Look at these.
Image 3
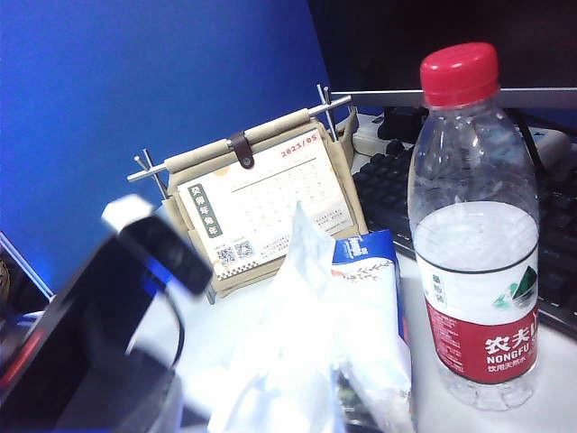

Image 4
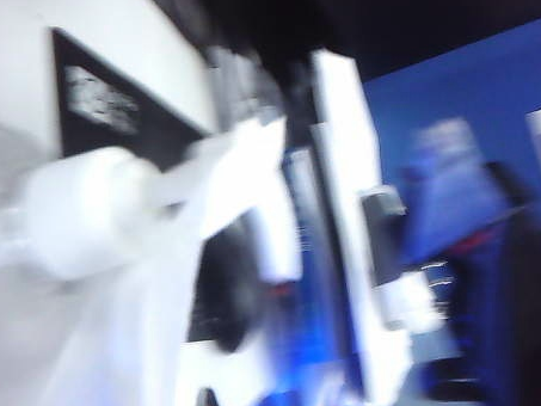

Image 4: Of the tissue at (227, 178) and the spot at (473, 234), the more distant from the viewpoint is the spot at (473, 234).
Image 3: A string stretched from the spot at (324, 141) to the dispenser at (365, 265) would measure 0.157 metres.
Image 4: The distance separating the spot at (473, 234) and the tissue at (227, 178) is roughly 0.158 metres.
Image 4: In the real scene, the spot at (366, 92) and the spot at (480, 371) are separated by 0.650 metres, point to point.
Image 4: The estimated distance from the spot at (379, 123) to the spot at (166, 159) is 0.440 metres.
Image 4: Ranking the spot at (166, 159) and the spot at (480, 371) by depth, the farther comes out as the spot at (166, 159).
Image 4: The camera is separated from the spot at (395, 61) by 0.753 metres.
